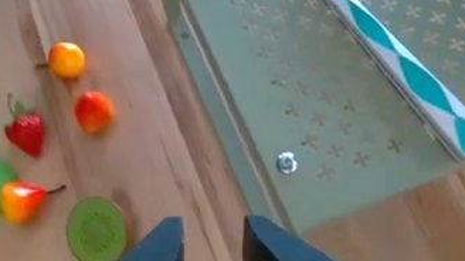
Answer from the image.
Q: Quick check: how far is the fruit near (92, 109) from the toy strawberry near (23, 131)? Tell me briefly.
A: About 58 millimeters apart.
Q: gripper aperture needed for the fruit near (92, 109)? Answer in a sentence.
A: That'd be about 31 millimeters.
